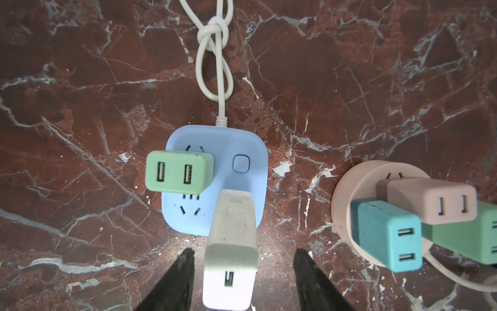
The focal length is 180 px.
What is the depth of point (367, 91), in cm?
19.7
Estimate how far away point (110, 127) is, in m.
0.19
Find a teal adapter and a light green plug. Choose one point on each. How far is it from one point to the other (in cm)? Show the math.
Teal adapter: pixel (385, 227), depth ≈ 13.1 cm
Light green plug: pixel (178, 172), depth ≈ 11.8 cm
Offset across the image ≈ 15.6 cm
Depth offset = 13.1 − 11.8 = 1.3 cm
Straight-line distance = √(offset across the image² + depth offset²) = √(15.6² + 1.3²) = 15.7 cm
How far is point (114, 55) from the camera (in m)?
0.18
